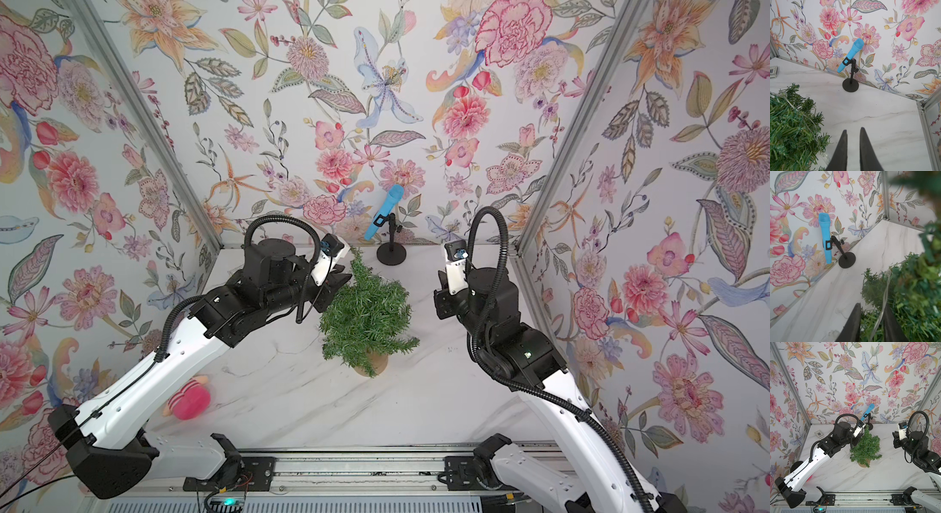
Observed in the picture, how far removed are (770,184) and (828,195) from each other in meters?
0.20

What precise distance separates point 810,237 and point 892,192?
0.61 meters

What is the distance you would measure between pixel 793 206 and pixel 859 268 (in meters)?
0.39

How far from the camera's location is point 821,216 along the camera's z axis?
42.0 cm

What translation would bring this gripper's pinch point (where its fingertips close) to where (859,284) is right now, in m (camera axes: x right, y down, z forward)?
(0.008, 0.088, 0.411)

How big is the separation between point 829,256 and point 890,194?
23.73 inches

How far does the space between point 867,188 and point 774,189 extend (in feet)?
1.46

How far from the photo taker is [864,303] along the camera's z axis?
1.458 ft

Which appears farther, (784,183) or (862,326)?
(784,183)

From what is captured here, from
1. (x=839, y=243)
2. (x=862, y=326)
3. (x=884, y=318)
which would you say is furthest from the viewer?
(x=839, y=243)

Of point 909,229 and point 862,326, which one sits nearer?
point 862,326

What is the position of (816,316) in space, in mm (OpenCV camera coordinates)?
(-176, 260, 492)

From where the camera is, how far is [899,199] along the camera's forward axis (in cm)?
64.2

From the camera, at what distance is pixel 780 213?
41.1cm

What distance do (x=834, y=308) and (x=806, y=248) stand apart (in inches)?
11.89

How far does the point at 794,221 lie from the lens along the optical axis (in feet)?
1.46

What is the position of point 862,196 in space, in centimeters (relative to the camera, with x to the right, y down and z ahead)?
(4.9, -35.0, 59.2)

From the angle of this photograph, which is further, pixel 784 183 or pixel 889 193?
pixel 889 193

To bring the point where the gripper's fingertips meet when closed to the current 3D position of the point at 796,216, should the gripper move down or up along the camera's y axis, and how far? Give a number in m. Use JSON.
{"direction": "up", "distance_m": 0.206}

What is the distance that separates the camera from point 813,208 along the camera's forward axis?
1.530 feet

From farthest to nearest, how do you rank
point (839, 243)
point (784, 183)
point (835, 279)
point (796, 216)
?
1. point (835, 279)
2. point (839, 243)
3. point (796, 216)
4. point (784, 183)

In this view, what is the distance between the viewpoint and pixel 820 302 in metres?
0.52

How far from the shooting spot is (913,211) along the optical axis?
614 mm

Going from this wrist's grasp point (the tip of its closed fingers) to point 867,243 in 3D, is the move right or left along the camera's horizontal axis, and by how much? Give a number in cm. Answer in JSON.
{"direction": "right", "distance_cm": 7.1}

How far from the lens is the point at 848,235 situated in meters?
0.65

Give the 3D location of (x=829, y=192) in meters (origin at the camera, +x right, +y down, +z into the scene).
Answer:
(-0.115, -0.284, 0.476)

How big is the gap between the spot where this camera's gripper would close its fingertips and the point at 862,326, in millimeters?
37
